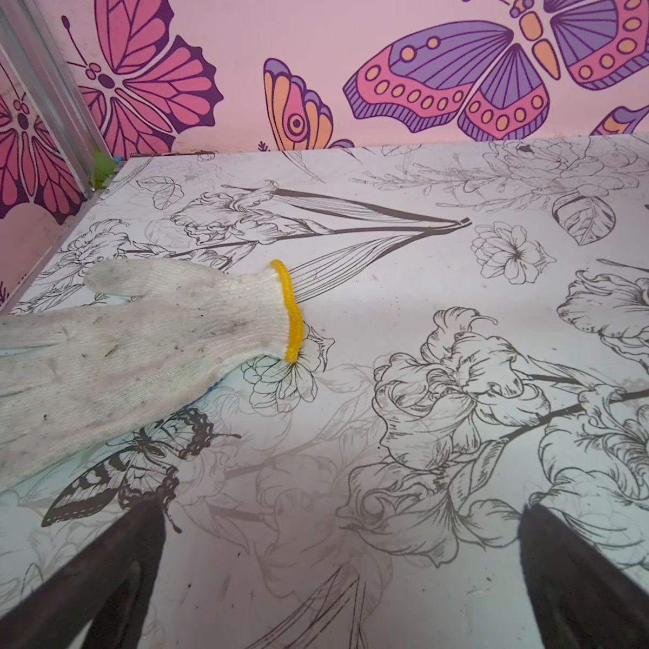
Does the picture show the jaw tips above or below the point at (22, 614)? Above
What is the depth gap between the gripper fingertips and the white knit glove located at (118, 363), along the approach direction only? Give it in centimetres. 12.2 centimetres
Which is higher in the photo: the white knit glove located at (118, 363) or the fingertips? The white knit glove located at (118, 363)
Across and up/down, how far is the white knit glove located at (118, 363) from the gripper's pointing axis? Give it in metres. Left: 0.127 metres / down: 0.032 metres
